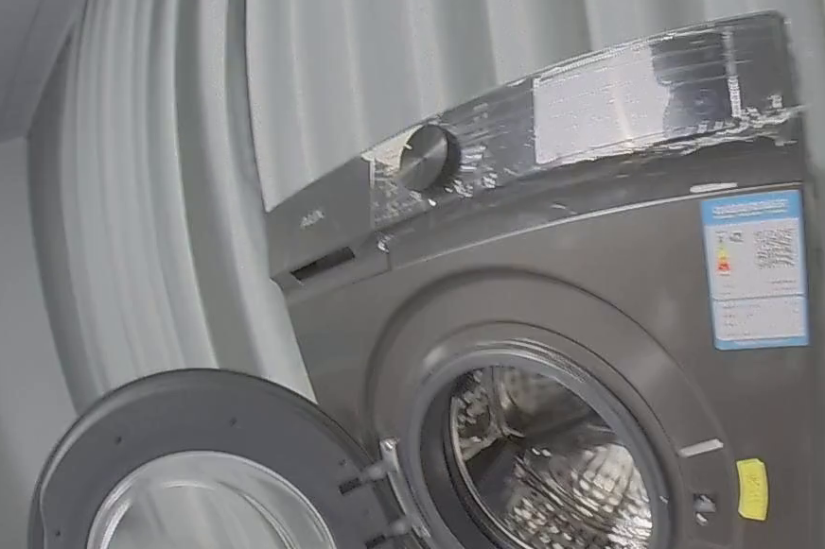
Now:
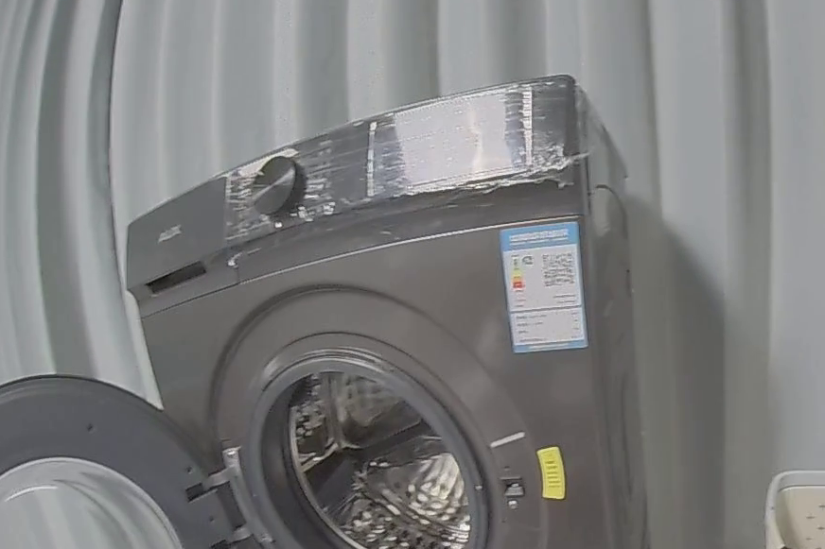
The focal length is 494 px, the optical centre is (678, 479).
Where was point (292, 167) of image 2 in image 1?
[444, 137]
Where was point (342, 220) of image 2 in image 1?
[506, 194]
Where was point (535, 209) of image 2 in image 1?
[745, 174]
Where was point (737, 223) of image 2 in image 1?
out of view
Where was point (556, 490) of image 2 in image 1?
[757, 509]
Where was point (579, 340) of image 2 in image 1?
[798, 336]
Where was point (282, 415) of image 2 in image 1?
[443, 408]
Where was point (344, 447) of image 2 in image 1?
[506, 434]
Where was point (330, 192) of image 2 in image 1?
[491, 162]
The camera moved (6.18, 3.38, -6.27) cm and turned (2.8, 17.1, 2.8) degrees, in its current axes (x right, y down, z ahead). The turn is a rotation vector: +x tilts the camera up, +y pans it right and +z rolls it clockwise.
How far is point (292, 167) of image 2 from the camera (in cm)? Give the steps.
In image 1: (444, 137)
Lens distortion: too large to triangulate
Estimated depth ≈ 33.2 cm
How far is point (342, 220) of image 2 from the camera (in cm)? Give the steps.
In image 1: (506, 194)
Lens distortion: too large to triangulate
Estimated depth ≈ 36.3 cm
